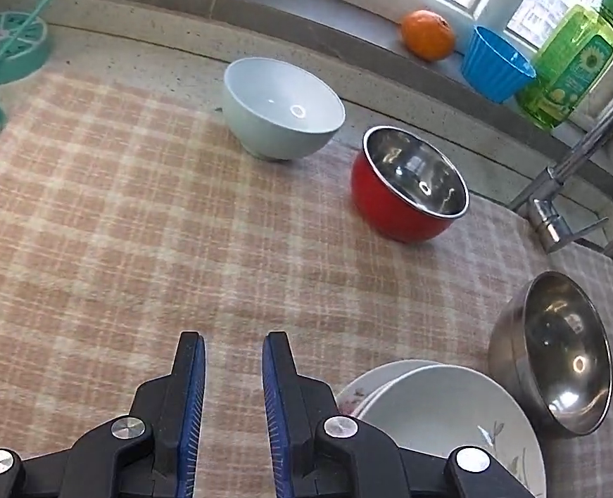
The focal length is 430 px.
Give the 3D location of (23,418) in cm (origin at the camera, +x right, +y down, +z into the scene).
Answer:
(-15.7, 10.0, 19.5)

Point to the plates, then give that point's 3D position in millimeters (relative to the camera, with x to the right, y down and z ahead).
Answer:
(443, 423), at (102, 125, 284)

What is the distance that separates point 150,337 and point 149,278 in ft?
0.137

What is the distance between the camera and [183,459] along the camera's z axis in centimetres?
7.1

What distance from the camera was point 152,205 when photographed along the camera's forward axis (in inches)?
11.97

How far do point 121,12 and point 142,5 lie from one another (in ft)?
0.088

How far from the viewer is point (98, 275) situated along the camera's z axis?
0.848 ft

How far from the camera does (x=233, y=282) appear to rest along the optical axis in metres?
0.298

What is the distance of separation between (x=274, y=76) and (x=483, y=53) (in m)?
0.318

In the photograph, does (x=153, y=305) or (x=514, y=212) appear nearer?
(x=153, y=305)

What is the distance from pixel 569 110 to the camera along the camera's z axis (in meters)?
0.569

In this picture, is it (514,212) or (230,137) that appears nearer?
(230,137)

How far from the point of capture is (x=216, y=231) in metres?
0.315

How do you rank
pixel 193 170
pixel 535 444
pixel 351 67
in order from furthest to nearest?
pixel 351 67 → pixel 193 170 → pixel 535 444

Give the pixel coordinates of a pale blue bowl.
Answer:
(284, 117)

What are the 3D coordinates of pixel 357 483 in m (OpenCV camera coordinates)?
(0.010, 0.040, 0.066)

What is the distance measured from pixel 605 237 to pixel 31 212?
890 mm

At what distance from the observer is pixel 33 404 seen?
0.202 metres

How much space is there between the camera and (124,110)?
34.5 cm
